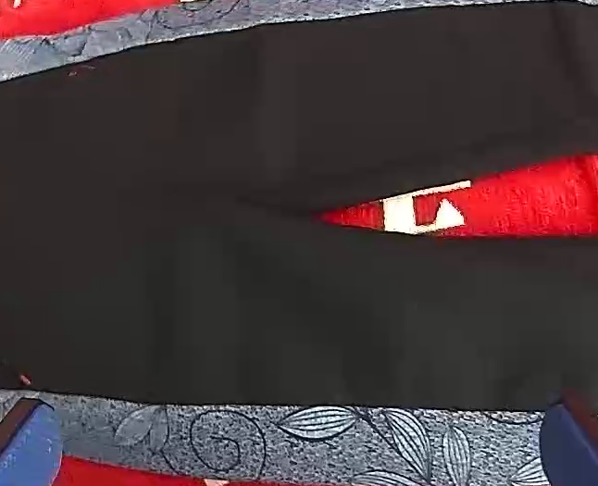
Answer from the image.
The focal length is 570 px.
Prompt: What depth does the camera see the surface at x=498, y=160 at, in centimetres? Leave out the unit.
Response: 35.5

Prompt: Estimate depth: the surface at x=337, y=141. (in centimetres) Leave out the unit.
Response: 37.4

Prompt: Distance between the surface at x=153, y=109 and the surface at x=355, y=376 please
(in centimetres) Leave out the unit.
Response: 23.9

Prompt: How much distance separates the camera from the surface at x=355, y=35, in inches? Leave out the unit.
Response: 15.7

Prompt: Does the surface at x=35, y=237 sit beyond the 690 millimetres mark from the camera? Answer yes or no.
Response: no

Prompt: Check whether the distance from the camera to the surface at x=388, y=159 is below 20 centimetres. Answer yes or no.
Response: no

